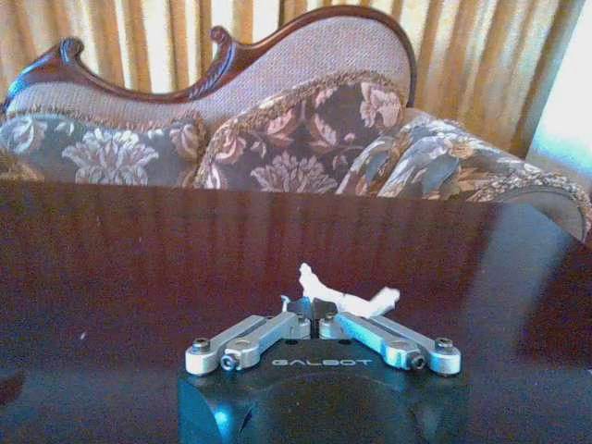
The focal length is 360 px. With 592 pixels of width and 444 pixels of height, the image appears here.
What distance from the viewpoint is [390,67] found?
4.683ft

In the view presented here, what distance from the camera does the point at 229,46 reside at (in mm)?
1430

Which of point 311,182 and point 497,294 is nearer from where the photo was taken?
point 497,294

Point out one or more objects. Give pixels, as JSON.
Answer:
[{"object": "white paper scrap", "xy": [344, 296]}]

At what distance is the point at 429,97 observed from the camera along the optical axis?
6.879 ft

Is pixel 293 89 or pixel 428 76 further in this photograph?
pixel 428 76

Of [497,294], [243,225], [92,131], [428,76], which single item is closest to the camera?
[497,294]

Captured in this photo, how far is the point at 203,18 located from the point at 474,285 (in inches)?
77.53

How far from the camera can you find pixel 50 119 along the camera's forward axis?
125.0 cm

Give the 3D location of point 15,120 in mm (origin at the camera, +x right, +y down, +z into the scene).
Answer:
(-952, -354, 1231)

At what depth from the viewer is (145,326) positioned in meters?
0.23

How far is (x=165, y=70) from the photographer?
191.8 centimetres

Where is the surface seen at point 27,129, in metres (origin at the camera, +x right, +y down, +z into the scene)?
(-0.905, -0.324, 1.224)

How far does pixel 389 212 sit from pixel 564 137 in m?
1.67

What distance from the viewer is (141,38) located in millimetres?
1851

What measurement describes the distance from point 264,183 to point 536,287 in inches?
40.95

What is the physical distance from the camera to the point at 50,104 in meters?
1.36

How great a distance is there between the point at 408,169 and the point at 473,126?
1.61 meters
